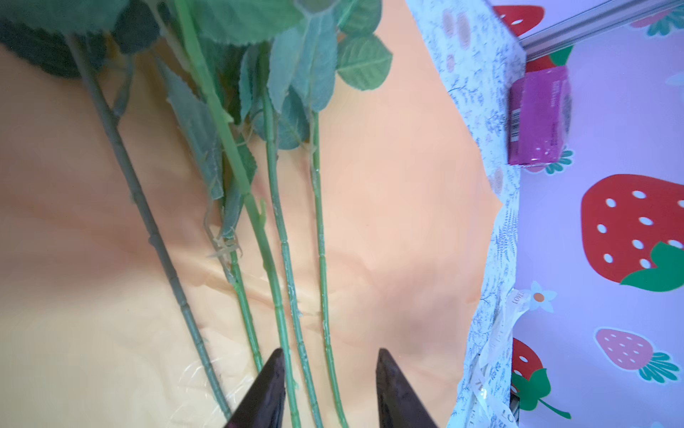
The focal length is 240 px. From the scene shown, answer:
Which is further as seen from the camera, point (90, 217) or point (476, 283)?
point (476, 283)

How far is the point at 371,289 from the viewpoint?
21.6 cm

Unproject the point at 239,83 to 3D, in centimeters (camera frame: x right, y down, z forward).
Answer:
(-4.2, -5.9, 10.8)

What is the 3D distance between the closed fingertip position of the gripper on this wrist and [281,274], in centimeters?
7.6

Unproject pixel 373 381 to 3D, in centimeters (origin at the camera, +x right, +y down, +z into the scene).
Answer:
(3.9, 13.9, 22.7)

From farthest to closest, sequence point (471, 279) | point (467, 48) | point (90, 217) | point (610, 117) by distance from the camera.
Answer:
1. point (610, 117)
2. point (471, 279)
3. point (467, 48)
4. point (90, 217)

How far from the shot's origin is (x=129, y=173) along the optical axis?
10.8 centimetres

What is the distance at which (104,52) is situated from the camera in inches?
3.89

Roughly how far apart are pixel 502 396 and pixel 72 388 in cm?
65.5

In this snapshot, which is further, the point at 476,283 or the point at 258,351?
the point at 476,283

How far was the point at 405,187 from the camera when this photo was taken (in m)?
0.238

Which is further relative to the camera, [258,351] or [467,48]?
[467,48]

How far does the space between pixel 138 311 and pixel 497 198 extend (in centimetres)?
46.6

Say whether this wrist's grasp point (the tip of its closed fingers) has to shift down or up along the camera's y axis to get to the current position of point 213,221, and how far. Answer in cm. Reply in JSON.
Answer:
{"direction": "up", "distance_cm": 5.2}

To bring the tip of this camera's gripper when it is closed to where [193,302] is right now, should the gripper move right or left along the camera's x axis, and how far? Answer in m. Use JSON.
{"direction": "left", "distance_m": 0.074}

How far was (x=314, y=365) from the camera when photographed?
18.3 centimetres

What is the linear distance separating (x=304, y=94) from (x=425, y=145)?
17.3cm

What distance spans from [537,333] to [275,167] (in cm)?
66.1

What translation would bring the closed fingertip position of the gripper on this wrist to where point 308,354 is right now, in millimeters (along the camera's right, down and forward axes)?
(-17, 40, 84)

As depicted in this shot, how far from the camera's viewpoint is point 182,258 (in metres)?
0.124

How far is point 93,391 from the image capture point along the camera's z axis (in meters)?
0.107

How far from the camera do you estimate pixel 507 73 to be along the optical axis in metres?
0.392

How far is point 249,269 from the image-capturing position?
0.147 m

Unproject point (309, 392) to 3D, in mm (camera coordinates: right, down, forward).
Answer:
(-17, 118, 180)

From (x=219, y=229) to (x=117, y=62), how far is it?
0.081 metres

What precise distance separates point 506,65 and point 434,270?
349 millimetres

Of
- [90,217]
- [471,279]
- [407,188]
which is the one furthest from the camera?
[471,279]
